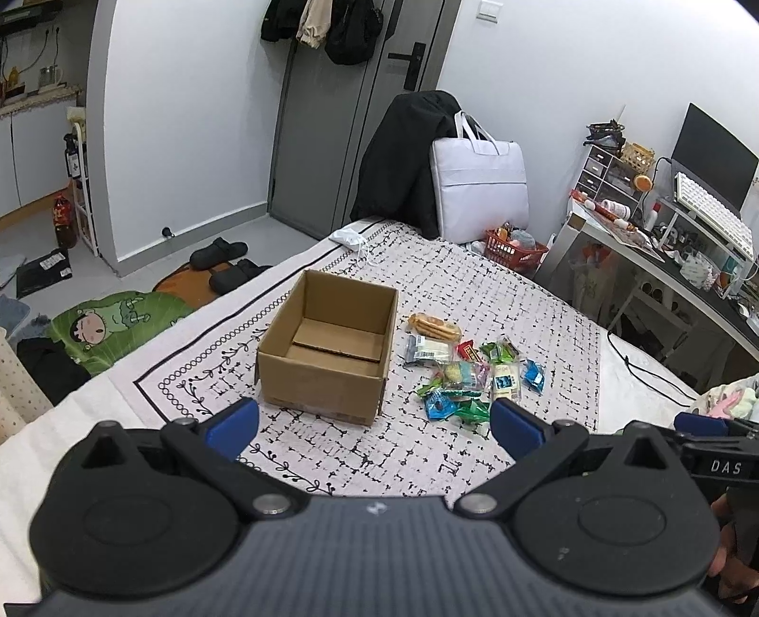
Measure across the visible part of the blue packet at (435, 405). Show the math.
Actual span ≈ 4.4 cm
Endpoints: (426, 395), (447, 417)
Apparent span = √((447 − 426)² + (417 − 395)²) = 30 px
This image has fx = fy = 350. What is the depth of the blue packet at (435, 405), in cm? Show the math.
Depth = focal length × actual span / apparent span = 350 × 4.4 / 30 = 51.3 cm
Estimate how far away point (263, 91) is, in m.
1.373
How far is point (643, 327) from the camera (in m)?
1.098
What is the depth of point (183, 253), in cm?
142.1
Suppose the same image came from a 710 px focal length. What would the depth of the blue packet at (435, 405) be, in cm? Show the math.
Depth = focal length × actual span / apparent span = 710 × 4.4 / 30 = 104.1 cm
